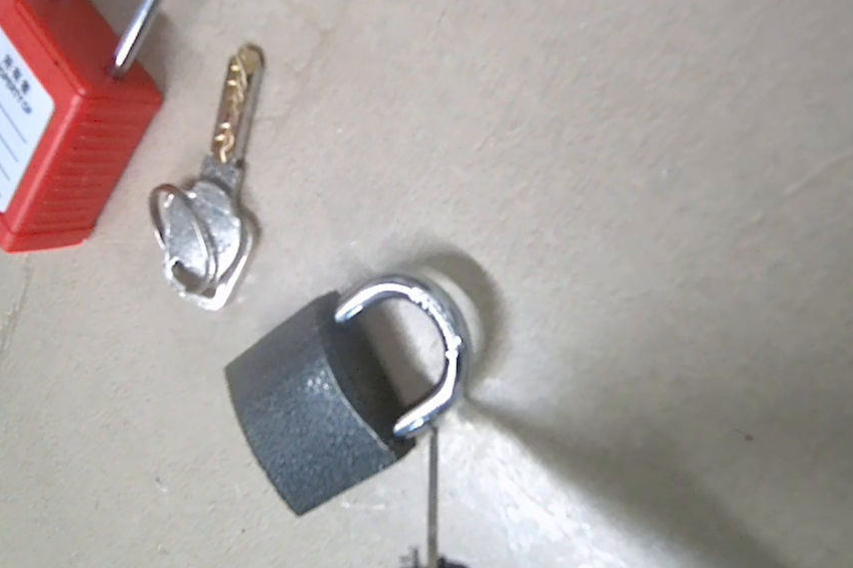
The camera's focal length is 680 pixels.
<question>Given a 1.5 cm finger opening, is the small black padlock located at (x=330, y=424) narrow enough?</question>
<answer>No.</answer>
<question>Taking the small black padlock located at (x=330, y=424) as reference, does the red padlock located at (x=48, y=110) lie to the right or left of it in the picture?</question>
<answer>Left.</answer>
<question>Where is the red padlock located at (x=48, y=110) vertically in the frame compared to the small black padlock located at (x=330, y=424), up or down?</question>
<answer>Up.</answer>
